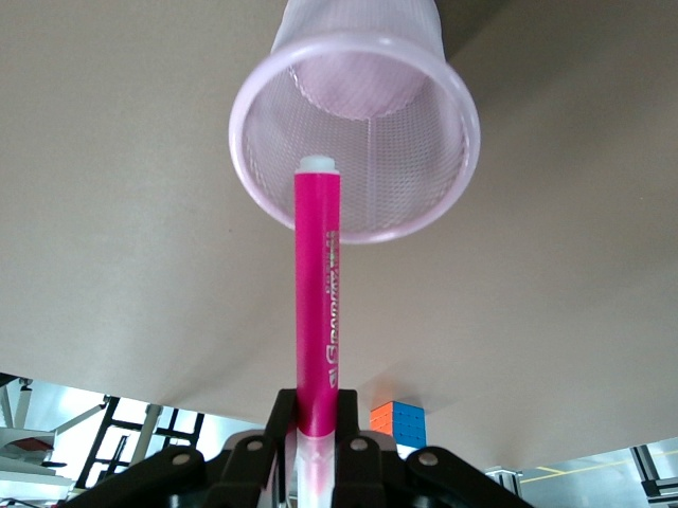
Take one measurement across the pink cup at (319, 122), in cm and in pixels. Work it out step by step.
Physical span ≈ 8.3 cm
Opposite edges: (229, 122), (479, 122)
Span in the image = 479 − 229 = 250 px
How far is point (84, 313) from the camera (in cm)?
43.2
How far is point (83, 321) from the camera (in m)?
0.444
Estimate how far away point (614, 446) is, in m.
0.731
